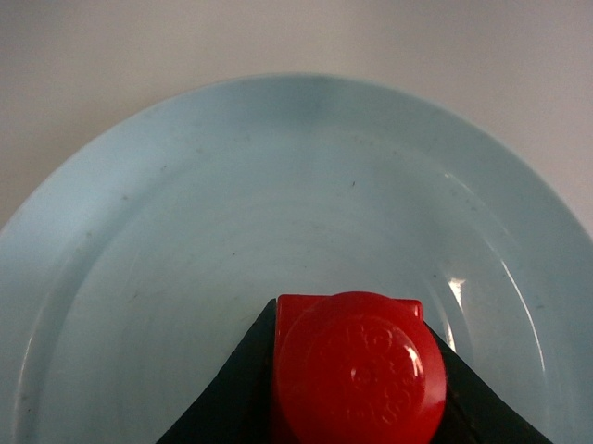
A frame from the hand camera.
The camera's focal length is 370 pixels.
What's the additional depth of the spot at pixel column 185, row 140 compared with the spot at pixel column 270, row 410?
(a) 6 centimetres (b) 9 centimetres
Answer: a
am i right that the spot at pixel column 351, row 153 is further from camera than the spot at pixel column 143, row 45
(a) No (b) Yes
Answer: a
The spot at pixel column 206, row 217: more than 30 centimetres from the lens or not?
(a) No (b) Yes
Answer: a
How far into the scene is the spot at pixel column 460, row 264, counting from the camera?
(a) 17 centimetres (b) 26 centimetres (c) 12 centimetres
Answer: c
Range to the spot at pixel column 568, row 308?
(a) 20 centimetres (b) 11 centimetres
Answer: b
